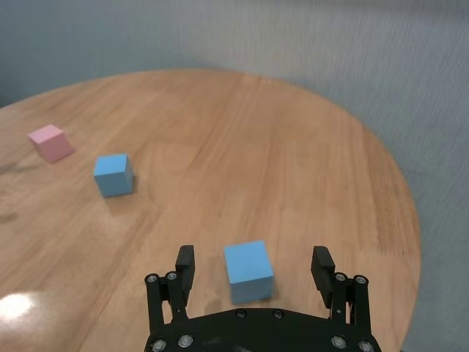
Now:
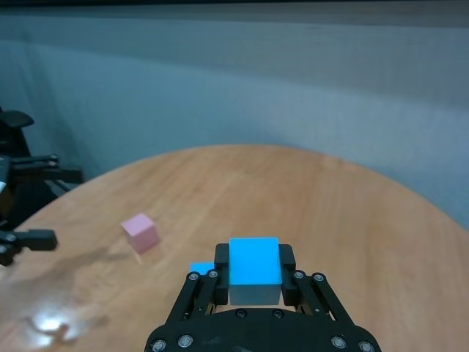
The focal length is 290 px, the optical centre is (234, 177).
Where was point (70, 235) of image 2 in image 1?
out of view
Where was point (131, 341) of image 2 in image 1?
[41, 228]
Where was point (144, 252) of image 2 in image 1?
[57, 162]
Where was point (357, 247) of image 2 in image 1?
[263, 140]
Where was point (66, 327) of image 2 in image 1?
out of view
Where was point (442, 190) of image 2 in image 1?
[346, 95]
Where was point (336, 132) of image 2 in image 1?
[252, 48]
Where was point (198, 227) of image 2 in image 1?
[114, 138]
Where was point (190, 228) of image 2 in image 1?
[105, 139]
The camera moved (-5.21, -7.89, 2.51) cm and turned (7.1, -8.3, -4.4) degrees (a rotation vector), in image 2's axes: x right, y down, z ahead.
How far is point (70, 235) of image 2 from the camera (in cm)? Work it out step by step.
Match in image 1: out of view, so can't triangulate
Depth by eye ≈ 37.9 cm
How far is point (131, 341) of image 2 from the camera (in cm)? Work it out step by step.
Match in image 1: (41, 228)
Lens distortion: small
Corrected for the turn = (41, 228) rotated by (-7.1, 8.3, 4.4) degrees = (88, 248)
Parallax in y = 248 − 341 = -93 px
Pixels from centre = 248 − 177 = 71 px
Depth = (focal length × move down − pixels from centre × move ahead) ÷ parallax = (290 × (-7.89) − 71 × 2.51) ÷ (-93) = (-2288.1 − 178.21) ÷ (-93) = -2466.31 ÷ (-93) = 26.5 cm
